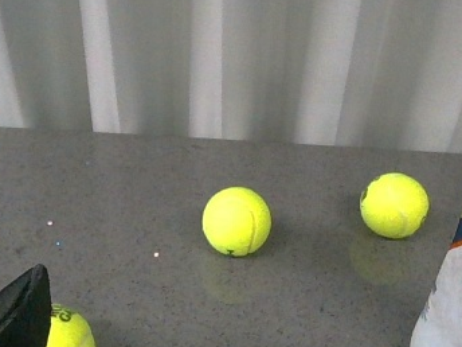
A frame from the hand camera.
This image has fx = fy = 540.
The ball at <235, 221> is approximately 6.5 centimetres in width.
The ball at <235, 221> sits 50.4 centimetres from the camera.
